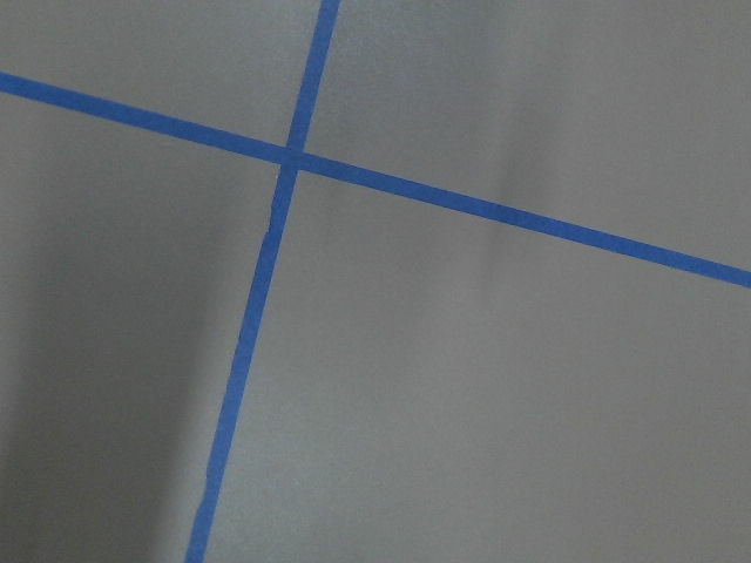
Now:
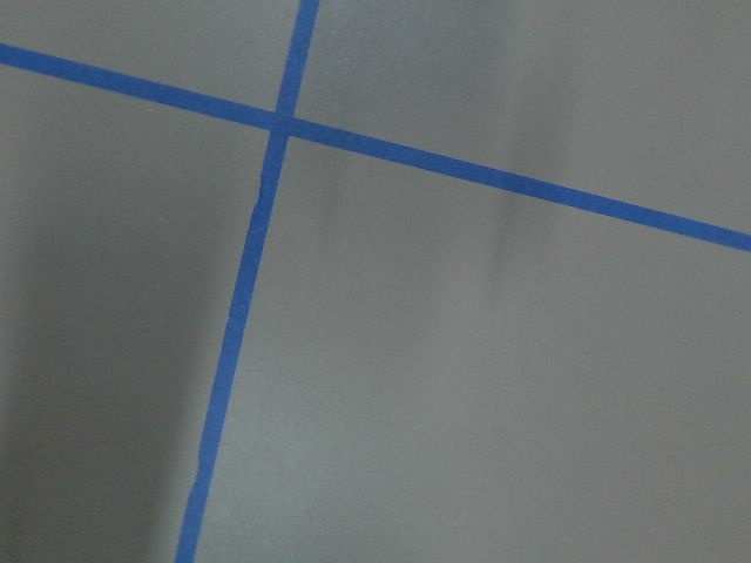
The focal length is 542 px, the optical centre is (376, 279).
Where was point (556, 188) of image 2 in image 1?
[549, 220]
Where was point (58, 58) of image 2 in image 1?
[81, 94]
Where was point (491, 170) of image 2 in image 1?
[488, 203]
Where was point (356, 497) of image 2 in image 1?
[356, 514]
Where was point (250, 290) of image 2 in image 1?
[259, 315]
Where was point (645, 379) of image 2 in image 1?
[633, 402]
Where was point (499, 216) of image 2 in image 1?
[495, 246]
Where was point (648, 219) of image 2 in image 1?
[635, 251]
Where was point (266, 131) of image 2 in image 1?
[277, 165]
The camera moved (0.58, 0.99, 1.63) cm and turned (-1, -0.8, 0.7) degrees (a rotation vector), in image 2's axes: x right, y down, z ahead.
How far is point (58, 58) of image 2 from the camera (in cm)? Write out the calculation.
In image 1: (81, 94)
Lens distortion: small
With the camera's turn undone = (81, 94) rotated by (1, 0.8, -0.7) degrees = (87, 88)
Shift in y = 88 - 58 = 30 px
Pixels from centre = 88 - 279 = -191 px
Depth = (focal length * move down - pixels from centre * move ahead) / shift = (542 * 0.99 - (-191) * 1.63) / 30 = (536.58 - (-311.33)) / 30 = 847.91 / 30 = 28.3 cm
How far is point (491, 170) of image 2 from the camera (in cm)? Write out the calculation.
In image 1: (488, 203)
Lens distortion: small
With the camera's turn undone = (488, 203) rotated by (1, 0.8, -0.7) degrees = (495, 192)
Shift in y = 192 - 170 = 22 px
Pixels from centre = 192 - 279 = -87 px
Depth = (focal length * move down - pixels from centre * move ahead) / shift = (542 * 0.99 - (-87) * 1.63) / 22 = (536.58 - (-141.81)) / 22 = 678.39 / 22 = 30.8 cm
